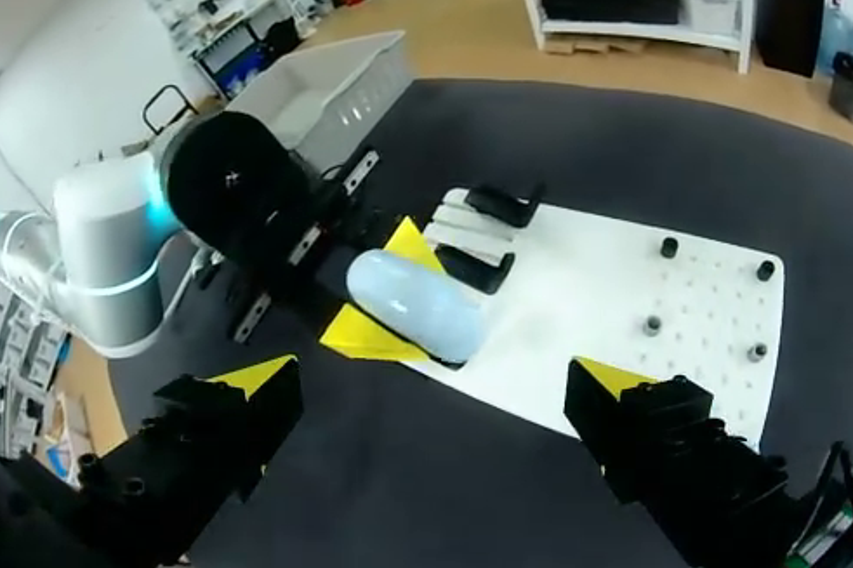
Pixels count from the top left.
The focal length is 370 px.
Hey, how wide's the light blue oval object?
1 inch
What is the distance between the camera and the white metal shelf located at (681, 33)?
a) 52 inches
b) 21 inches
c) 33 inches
a) 52 inches
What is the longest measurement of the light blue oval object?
2 inches
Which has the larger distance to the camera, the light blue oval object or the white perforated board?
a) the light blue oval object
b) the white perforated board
b) the white perforated board
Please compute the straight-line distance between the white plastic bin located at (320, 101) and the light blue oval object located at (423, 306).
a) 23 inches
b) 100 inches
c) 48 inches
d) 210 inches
a) 23 inches
